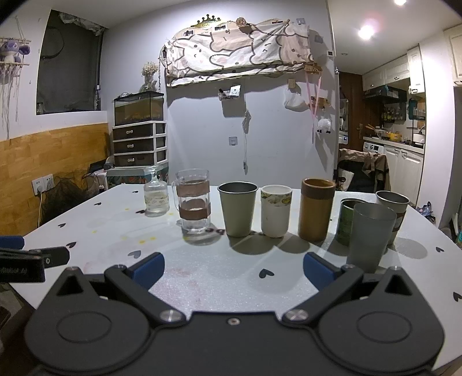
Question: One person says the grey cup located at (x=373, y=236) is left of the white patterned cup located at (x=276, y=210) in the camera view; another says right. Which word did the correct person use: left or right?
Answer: Right

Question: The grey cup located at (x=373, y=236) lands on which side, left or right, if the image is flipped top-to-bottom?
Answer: Right

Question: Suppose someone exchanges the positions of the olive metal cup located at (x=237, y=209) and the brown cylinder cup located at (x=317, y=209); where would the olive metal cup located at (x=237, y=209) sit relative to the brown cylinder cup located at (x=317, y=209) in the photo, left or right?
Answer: Right

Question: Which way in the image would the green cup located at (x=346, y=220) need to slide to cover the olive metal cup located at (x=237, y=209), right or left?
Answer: Left

